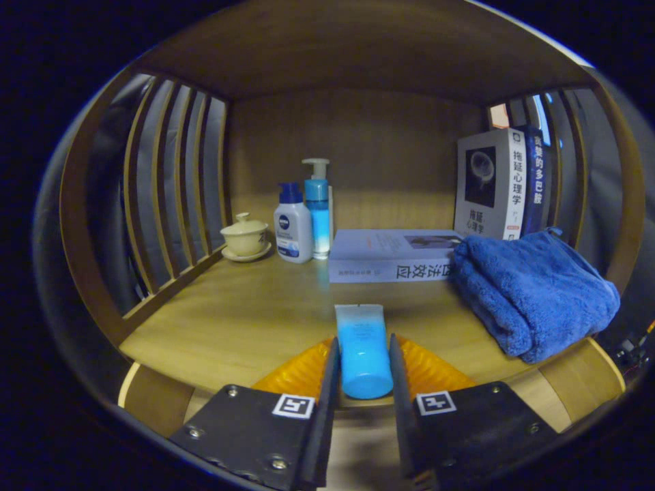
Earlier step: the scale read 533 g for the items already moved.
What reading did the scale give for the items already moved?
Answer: 533 g
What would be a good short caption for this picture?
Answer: Gripper holding a blue tube by a shelf
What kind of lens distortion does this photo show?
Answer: Fisheye, with dark corners
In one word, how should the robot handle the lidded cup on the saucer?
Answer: Gently
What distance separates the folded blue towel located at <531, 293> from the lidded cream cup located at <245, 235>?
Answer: 0.370 metres
